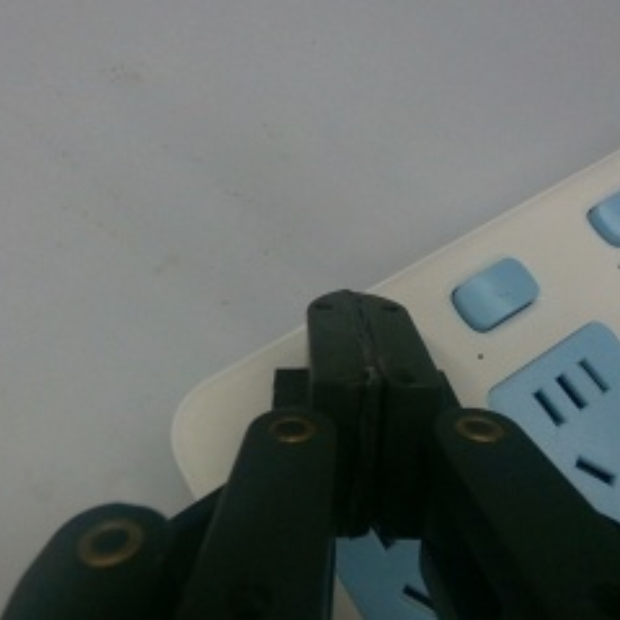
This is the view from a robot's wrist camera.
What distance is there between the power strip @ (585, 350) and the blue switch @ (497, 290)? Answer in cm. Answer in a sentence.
The 3D distance between the power strip @ (585, 350) and the blue switch @ (497, 290) comes to 2.2 centimeters.
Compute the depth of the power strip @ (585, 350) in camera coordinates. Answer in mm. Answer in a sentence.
From where the picture was taken, the power strip @ (585, 350) is about 117 millimeters away.
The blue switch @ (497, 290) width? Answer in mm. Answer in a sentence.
From the image, the width of the blue switch @ (497, 290) is estimated at 11 millimeters.
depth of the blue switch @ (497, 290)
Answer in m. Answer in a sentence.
The distance between the lens and the blue switch @ (497, 290) is 0.120 meters.
